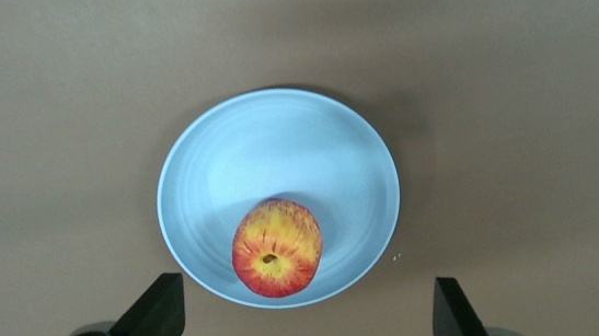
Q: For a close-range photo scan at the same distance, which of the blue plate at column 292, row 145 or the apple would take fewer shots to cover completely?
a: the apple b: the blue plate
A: a: the apple
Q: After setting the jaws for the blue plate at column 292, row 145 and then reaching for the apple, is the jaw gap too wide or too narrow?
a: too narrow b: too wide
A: b: too wide
